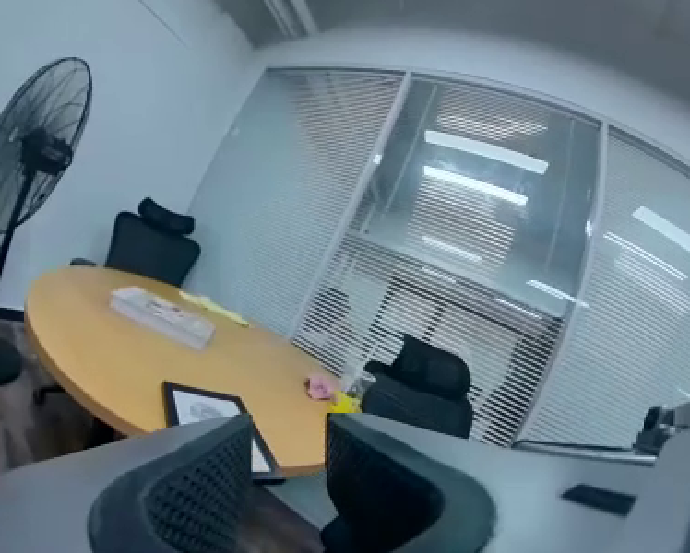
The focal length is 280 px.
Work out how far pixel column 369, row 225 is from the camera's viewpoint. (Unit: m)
1.34
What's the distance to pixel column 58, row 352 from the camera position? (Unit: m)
0.27
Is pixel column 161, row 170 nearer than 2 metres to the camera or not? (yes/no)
Yes.
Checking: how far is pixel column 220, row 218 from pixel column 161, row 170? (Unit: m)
0.52
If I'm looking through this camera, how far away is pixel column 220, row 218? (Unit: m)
1.55
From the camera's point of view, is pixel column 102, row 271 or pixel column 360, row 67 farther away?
pixel column 360, row 67
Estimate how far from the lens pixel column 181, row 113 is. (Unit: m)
1.45
